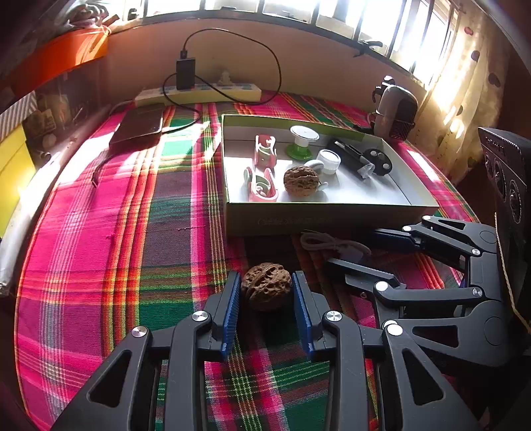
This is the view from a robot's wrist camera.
Width-wise, the brown walnut located at (266, 284) comes in at 1.1 inches.
Taking depth into account, the brown walnut located at (266, 284) and the green-rimmed box located at (395, 199) are 8.3 inches apart.
Out of the brown walnut located at (266, 284) and the green-rimmed box, the one further from the camera is the green-rimmed box.
